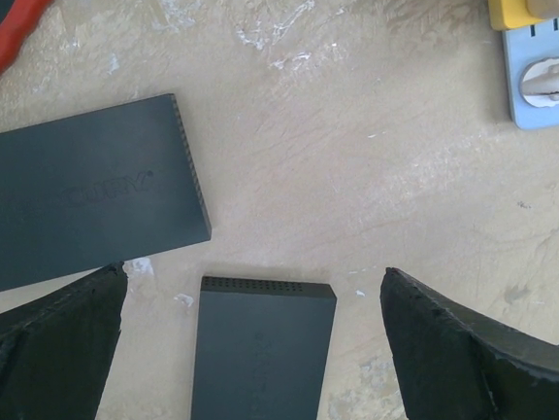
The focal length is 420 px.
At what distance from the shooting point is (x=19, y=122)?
10.80 inches

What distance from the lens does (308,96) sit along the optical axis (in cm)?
29.2

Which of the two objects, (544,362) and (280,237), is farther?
(280,237)

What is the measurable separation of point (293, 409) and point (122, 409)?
0.140 m

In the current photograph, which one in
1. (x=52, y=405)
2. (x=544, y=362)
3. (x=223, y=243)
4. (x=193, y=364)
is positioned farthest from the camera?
(x=193, y=364)

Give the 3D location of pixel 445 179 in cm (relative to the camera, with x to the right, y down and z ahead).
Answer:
(12.7, -2.3, 31.9)

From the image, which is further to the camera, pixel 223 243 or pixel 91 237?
pixel 223 243

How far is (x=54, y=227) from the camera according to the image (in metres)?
0.270

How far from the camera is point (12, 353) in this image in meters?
0.081

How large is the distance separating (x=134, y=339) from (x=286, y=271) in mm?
130

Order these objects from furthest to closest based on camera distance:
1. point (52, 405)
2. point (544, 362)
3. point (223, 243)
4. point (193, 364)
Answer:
1. point (193, 364)
2. point (223, 243)
3. point (52, 405)
4. point (544, 362)

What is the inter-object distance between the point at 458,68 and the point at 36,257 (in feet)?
1.049

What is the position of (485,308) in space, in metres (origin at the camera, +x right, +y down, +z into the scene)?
(0.174, 0.083, 0.352)

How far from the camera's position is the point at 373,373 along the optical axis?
356 mm

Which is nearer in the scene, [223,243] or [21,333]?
[21,333]

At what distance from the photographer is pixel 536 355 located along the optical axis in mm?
76

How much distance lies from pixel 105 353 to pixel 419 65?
0.885 ft

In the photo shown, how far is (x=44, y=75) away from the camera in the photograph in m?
0.269

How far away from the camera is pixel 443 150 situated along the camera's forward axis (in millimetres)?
312

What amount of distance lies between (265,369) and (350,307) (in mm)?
83

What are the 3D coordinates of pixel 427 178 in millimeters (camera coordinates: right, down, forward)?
(112, -24, 317)

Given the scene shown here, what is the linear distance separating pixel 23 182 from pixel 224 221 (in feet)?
0.436

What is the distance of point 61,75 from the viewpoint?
10.63 inches
